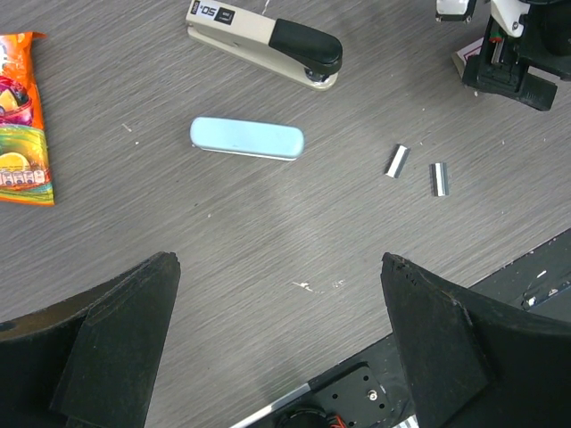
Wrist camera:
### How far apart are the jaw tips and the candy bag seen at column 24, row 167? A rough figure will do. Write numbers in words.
thirty centimetres

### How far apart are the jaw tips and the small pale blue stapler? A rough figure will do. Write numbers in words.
twenty centimetres

